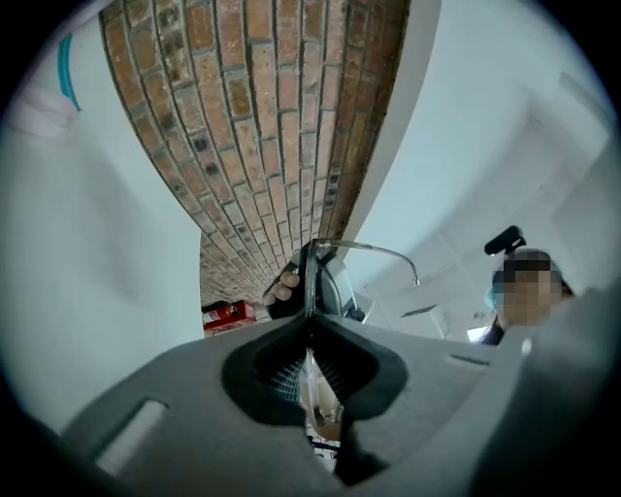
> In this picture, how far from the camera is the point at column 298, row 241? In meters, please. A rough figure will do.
~0.89 m
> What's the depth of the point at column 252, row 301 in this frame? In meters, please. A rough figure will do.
~1.61 m
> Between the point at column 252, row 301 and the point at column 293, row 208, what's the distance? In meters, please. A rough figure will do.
~1.41 m
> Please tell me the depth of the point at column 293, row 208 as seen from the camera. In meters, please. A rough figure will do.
~0.63 m
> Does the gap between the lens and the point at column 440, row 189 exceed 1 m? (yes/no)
no
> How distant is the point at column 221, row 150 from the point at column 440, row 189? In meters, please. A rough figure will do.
~0.98 m
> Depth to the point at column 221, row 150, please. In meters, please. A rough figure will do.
~0.32 m
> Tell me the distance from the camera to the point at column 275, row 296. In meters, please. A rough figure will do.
~0.17 m
